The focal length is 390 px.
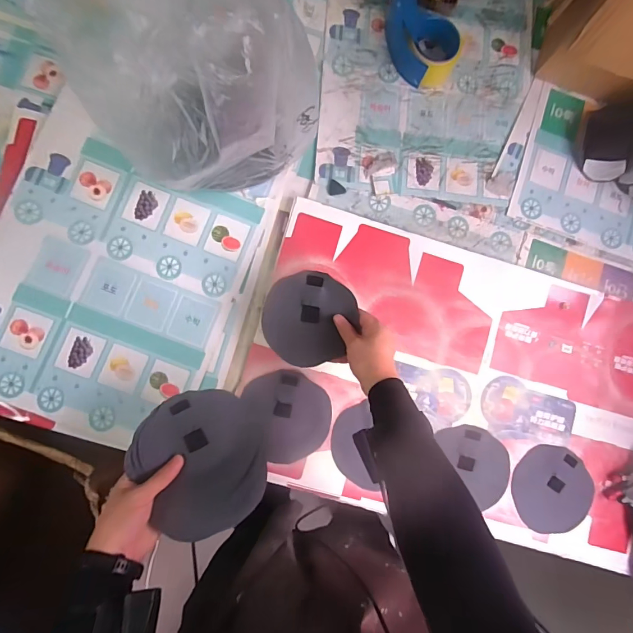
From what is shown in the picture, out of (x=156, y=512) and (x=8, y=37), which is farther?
(x=8, y=37)

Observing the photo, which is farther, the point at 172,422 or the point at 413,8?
the point at 413,8

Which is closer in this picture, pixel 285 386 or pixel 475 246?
pixel 285 386

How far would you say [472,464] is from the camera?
25.89 inches

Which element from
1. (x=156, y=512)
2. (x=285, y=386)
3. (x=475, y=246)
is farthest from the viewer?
(x=475, y=246)

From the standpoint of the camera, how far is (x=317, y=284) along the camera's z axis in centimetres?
59.4

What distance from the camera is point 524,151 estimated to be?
0.739m

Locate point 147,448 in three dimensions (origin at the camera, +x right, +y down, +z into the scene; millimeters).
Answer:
(-218, 171, 509)

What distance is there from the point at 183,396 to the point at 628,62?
0.904m

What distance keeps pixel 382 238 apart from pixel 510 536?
0.561 m

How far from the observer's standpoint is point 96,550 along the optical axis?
0.446 meters

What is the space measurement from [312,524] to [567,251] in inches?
27.77

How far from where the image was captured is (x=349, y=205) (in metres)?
0.693

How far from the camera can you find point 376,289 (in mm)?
672

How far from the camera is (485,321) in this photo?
684 mm

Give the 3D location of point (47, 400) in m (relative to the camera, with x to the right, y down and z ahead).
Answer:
(-0.420, 0.132, 0.621)

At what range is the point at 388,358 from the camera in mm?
524

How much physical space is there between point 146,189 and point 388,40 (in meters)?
0.511

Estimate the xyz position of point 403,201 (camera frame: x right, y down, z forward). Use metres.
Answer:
(0.156, -0.205, 0.706)

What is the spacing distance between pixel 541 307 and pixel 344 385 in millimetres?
384

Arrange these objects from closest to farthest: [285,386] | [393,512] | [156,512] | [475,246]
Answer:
[393,512] → [156,512] → [285,386] → [475,246]

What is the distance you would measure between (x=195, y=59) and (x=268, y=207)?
12.25 inches

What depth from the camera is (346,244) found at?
2.215ft
